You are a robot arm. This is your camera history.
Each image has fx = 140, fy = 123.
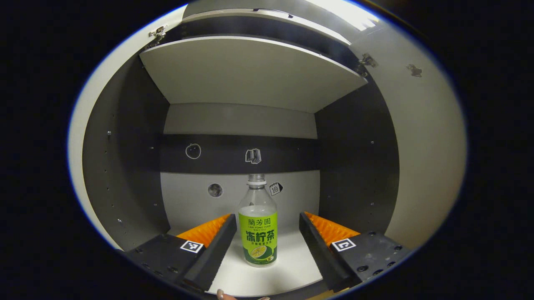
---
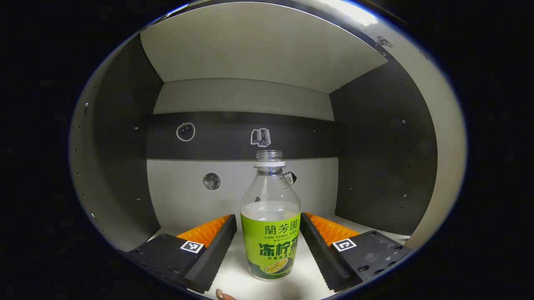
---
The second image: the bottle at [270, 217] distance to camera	10.4 centimetres
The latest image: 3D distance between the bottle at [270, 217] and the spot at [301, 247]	20.1 centimetres
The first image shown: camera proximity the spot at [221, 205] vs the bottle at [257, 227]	the bottle at [257, 227]
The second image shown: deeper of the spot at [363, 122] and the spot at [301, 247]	the spot at [363, 122]
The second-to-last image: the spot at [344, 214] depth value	29.4 centimetres
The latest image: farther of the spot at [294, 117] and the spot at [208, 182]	the spot at [294, 117]
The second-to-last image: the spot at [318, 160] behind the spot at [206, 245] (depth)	34.6 centimetres
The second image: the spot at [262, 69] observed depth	26.2 centimetres
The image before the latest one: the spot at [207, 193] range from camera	30.4 centimetres
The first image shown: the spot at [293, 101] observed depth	37.7 centimetres
